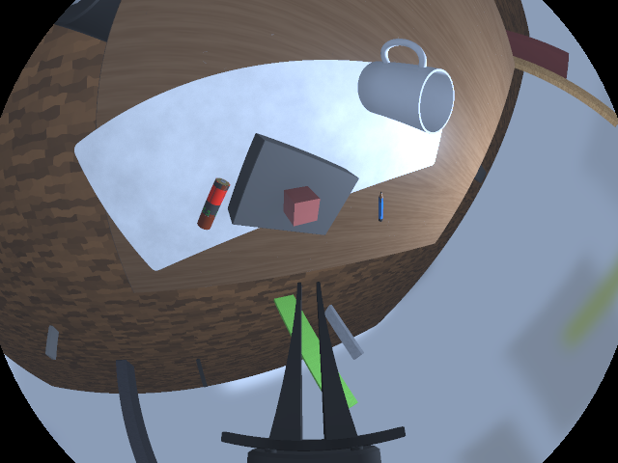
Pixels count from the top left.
**Question:** I want to know how far pixel (98,212) is from the camera.
[A] 62.3 centimetres
[B] 38.8 centimetres
**Answer:** A

**Question:** Judging from the image, how far is the mug near (405,90) from the pencil near (380,206)?
[A] 28.5 centimetres
[B] 15.2 centimetres
**Answer:** A

**Question:** Need depth of the mug near (405,90) from the camera.
[A] 11.5 centimetres
[B] 17.8 centimetres
**Answer:** B

**Question:** How much distance lies between the box near (283,174) and the block near (300,205), point to point?
[A] 1.5 centimetres
[B] 4.4 centimetres
[C] 2.6 centimetres
**Answer:** B

**Question:** Guess how far the pencil near (380,206) is from the lens.
[A] 43.7 centimetres
[B] 13.3 centimetres
[C] 24.1 centimetres
**Answer:** A

**Question:** Say how far the battery near (212,203) is from pixel (98,212).
[A] 100.2 centimetres
[B] 170.9 centimetres
**Answer:** A

